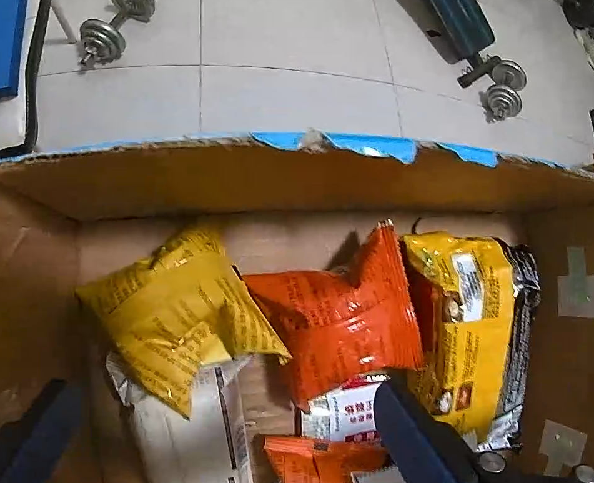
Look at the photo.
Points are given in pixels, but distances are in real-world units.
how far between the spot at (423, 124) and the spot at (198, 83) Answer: ~70.5 centimeters
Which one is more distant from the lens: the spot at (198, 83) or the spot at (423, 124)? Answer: The spot at (423, 124)
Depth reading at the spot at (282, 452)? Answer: ~19.0 centimeters
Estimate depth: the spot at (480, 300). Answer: ~20.2 centimeters
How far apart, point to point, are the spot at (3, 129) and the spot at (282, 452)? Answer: ~56.9 centimeters
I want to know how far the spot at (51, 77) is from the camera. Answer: ~84.7 centimeters
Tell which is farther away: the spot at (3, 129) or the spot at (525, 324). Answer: The spot at (3, 129)
